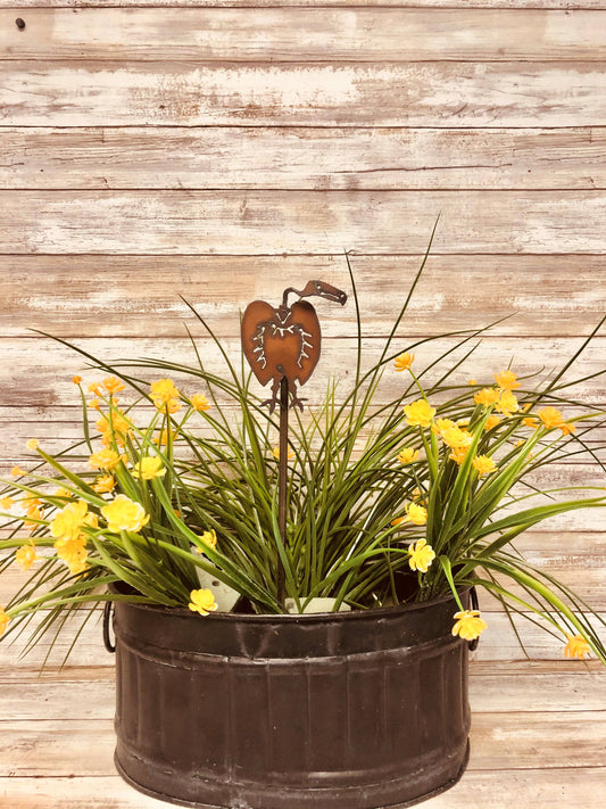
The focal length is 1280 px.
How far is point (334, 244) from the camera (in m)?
1.532
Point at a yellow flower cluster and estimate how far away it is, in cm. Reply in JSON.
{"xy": [73, 534], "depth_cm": 103.8}
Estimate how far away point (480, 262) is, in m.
1.542
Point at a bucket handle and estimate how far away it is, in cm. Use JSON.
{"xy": [474, 608], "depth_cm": 128.2}
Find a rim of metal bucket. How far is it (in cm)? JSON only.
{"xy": [307, 614], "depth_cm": 111.5}
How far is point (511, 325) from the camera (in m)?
1.551
